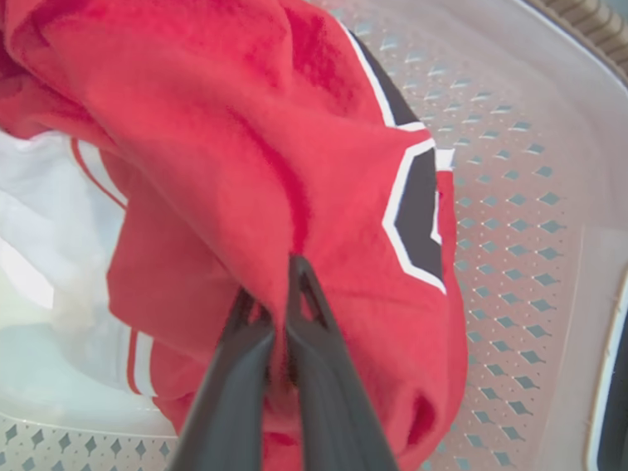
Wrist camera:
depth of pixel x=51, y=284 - 193 millimetres
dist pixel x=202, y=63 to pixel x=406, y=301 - 80 millimetres
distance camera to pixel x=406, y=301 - 111 millimetres
